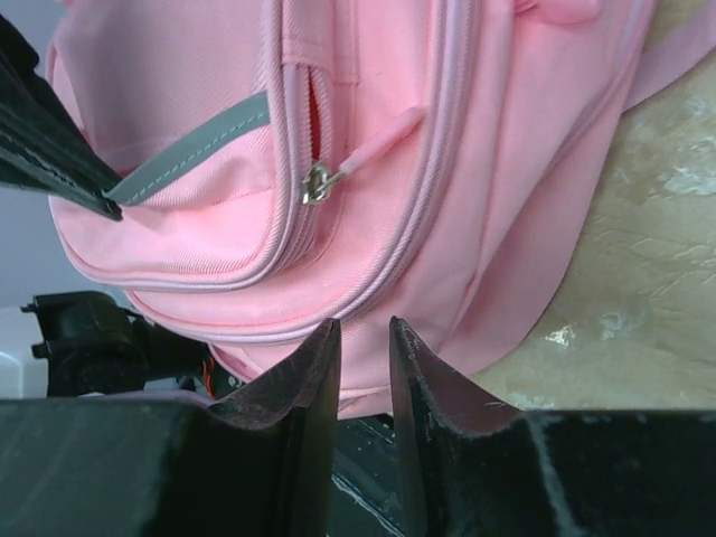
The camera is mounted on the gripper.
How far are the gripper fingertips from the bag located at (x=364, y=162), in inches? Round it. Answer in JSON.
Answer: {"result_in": 2}
